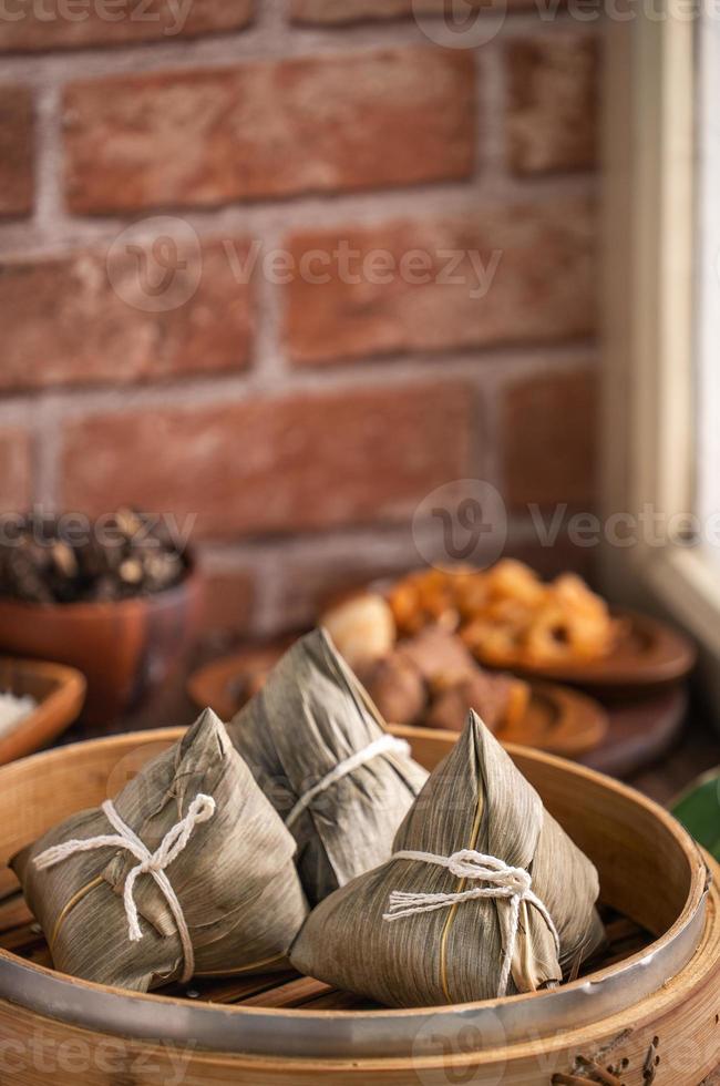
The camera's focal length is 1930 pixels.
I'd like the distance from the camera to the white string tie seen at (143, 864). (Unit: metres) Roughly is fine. 0.53
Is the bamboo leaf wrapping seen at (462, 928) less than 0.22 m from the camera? No
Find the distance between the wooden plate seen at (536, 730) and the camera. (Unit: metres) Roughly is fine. 0.75
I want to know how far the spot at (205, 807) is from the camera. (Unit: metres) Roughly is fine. 0.53
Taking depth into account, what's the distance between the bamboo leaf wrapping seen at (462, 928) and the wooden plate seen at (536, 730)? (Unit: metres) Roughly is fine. 0.24
